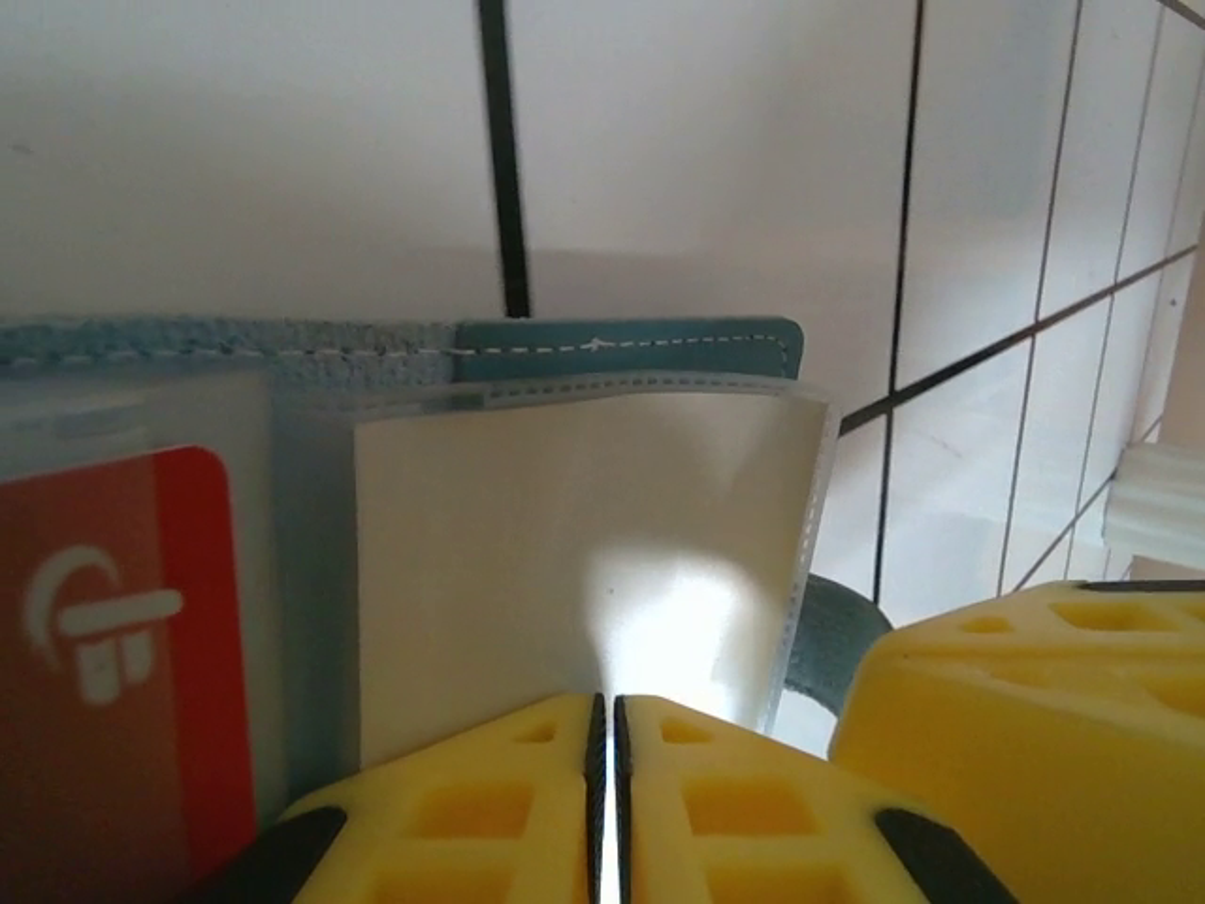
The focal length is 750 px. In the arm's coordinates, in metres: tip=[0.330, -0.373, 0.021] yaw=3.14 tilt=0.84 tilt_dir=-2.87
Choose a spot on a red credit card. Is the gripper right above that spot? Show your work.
Red credit card: at (127, 791)
Going straight down, the gripper lands at: (556, 697)
Offset right in the image ≈ -0.051 m
Offset up in the image ≈ 0.024 m, ignoring height (the point only appears below the landing spot because of the viewpoint)
Image right, in the arm's axes = (cos(yaw), sin(yaw)) = (cos(3.14), sin(3.14)) = (-1.000, 0.002)
Image up, in the arm's axes = (-sin(yaw), cos(yaw)) = (-0.002, -1.000)
Move = offset right × image right + offset up × image up = -0.051 × (-1.000, 0.002) + 0.024 × (-0.002, -1.000) = (0.051, -0.024) m
New position = tip + move = (0.330, -0.373) + (0.051, -0.024) = (0.381, -0.397) m
Distance to move = √(0.051² + (-0.024)²) = 0.056 m
Lined up (within 0.02 m)? 0.056 ≥ 0.02, so no
